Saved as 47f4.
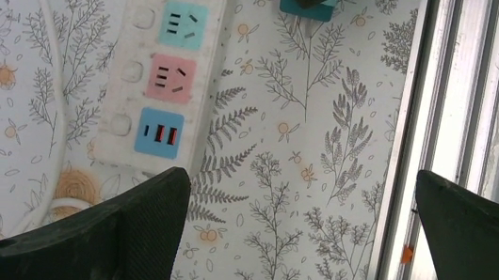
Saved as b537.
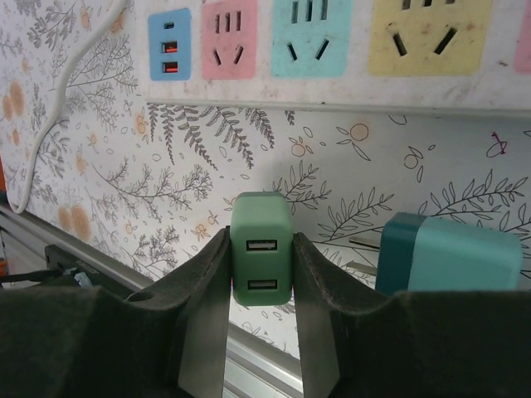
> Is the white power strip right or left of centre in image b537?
Right
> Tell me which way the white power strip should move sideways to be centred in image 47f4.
Right
